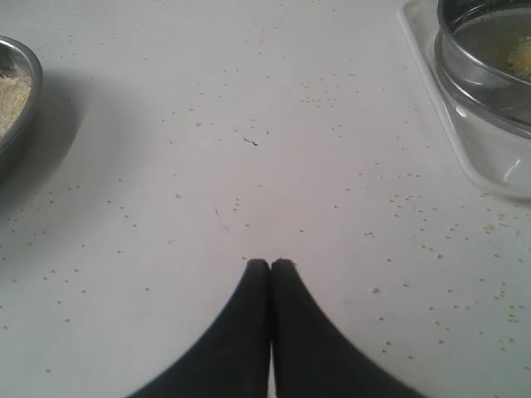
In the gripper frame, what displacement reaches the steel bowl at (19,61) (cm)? 21.8 to the left, 4.2 up, 27.7 forward
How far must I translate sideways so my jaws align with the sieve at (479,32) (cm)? 20.3 to the right
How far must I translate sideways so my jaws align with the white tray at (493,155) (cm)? 16.4 to the right
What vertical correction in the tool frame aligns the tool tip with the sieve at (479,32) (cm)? 6.6 up
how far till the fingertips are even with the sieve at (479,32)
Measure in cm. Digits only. 31.5
